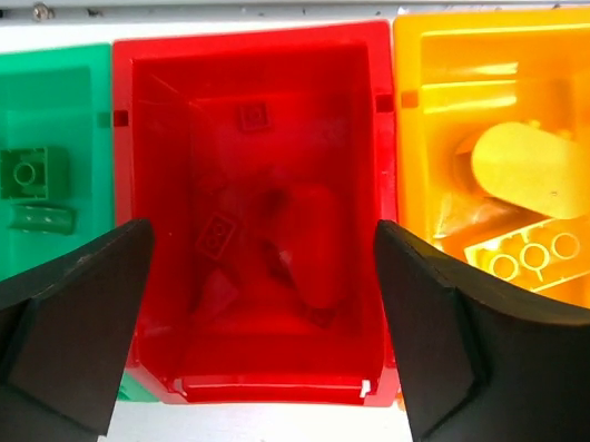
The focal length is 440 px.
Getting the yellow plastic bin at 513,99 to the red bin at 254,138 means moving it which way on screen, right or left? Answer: Left.
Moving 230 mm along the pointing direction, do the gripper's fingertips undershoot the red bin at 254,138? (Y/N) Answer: N.
